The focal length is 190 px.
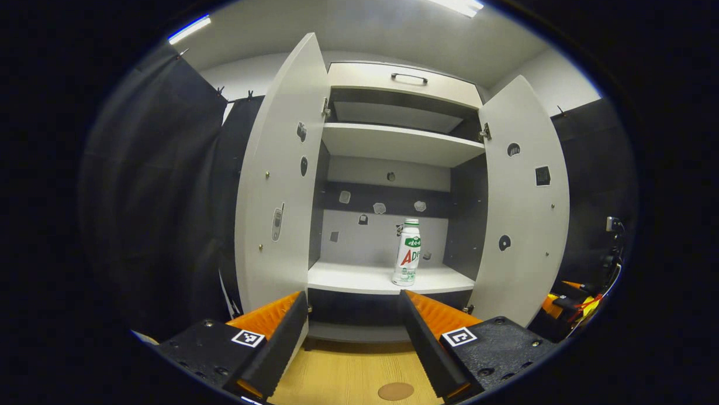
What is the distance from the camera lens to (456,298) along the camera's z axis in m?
0.478

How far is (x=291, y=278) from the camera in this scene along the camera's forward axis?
1.035 feet

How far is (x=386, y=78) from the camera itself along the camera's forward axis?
0.466 meters

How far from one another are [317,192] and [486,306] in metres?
0.618

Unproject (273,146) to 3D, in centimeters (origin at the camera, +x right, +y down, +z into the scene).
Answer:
(-11.3, -8.6, 22.0)

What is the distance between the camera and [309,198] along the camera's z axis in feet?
1.351

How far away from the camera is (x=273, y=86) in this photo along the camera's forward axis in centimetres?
18.9

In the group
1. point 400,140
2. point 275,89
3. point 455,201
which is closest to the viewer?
point 275,89

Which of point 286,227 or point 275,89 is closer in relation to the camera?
point 275,89

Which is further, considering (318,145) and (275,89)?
(318,145)

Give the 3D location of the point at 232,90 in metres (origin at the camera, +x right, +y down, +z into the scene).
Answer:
(-0.921, -0.936, 0.885)

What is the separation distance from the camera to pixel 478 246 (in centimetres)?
47.3

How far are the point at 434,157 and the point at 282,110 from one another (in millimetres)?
557

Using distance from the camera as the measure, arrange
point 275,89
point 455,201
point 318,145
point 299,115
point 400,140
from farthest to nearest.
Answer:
point 455,201, point 400,140, point 318,145, point 299,115, point 275,89

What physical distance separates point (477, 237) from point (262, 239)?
1.848 ft

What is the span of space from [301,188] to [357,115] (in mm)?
463

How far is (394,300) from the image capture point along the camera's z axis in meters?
0.660

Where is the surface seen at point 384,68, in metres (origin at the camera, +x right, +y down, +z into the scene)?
(0.089, -0.508, 0.470)

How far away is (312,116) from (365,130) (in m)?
0.166

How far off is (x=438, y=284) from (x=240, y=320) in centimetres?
52.1

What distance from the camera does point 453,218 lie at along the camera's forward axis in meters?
0.661

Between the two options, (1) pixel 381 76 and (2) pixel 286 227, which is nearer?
(2) pixel 286 227

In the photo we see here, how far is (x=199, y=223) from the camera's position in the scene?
70.3cm
